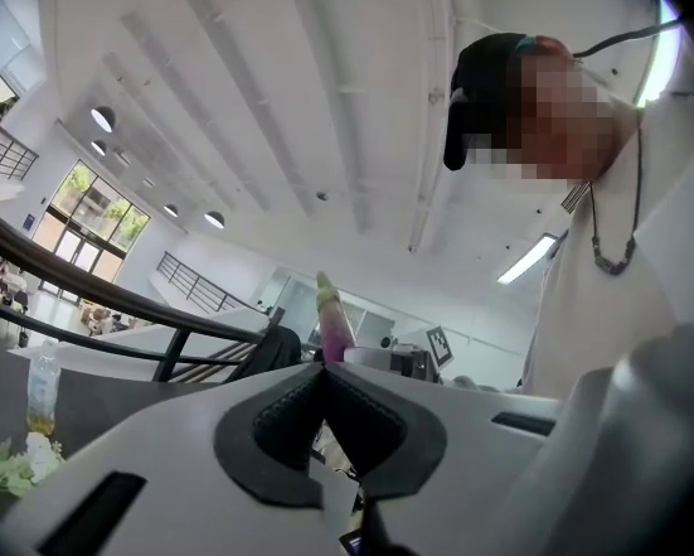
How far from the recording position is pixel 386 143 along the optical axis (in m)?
2.247

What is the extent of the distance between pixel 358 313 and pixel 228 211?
5.319 m

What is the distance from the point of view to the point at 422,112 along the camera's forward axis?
1472 millimetres

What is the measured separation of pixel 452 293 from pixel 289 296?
4597 mm

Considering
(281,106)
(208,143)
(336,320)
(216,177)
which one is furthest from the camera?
(216,177)

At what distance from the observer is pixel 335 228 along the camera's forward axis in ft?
15.489

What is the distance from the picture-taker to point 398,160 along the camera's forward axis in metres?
2.432

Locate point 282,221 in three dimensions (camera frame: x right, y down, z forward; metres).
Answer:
(-1.812, -1.623, 5.079)

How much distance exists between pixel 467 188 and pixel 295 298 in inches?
206.47

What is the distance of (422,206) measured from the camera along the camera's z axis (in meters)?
2.653

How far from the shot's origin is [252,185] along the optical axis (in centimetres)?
412.5

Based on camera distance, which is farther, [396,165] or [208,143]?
[208,143]

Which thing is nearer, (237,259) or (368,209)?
(368,209)

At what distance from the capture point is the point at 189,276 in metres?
4.875

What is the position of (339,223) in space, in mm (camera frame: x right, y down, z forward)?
(-172, -1328, 4548)

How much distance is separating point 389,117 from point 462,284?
3.195m

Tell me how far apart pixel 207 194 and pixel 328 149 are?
4.481m

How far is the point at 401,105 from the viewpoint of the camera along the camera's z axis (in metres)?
1.691

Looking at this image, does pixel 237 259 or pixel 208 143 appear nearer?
pixel 208 143

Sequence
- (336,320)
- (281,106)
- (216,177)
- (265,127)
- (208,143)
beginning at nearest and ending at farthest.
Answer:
(336,320)
(281,106)
(265,127)
(208,143)
(216,177)

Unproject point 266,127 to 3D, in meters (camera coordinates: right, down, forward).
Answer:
(-1.302, -2.549, 2.513)

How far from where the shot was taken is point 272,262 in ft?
15.710

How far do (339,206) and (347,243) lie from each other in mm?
945
